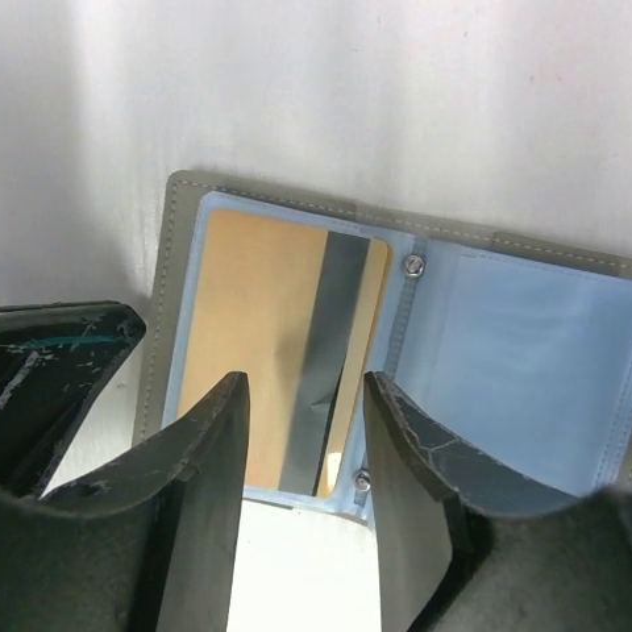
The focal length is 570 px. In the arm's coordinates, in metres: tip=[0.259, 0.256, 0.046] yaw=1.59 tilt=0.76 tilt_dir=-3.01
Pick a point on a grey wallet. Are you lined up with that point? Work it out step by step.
Grey wallet: pixel (319, 289)
Spot straight below the gripper: (314, 361)
Error right in the picture ≈ 0.002 m
Error up in the picture ≈ 0.022 m
Picture right, in the arm's axes = (cos(yaw), sin(yaw)) = (cos(1.59), sin(1.59)) = (-0.019, 1.000)
Picture up, in the arm's axes = (-sin(yaw), cos(yaw)) = (-1.000, -0.019)
Move = error right · picture right + error up · picture up = 0.002 · (-0.019, 1.000) + 0.022 · (-1.000, -0.019) = (-0.022, 0.002) m
Target = tip + move = (0.259, 0.256) + (-0.022, 0.002) = (0.237, 0.258) m
Length of the move = √((-0.022)² + 0.002²) = 0.022 m
Lined up (within 0.02 m)? 0.022 ≥ 0.02, so no
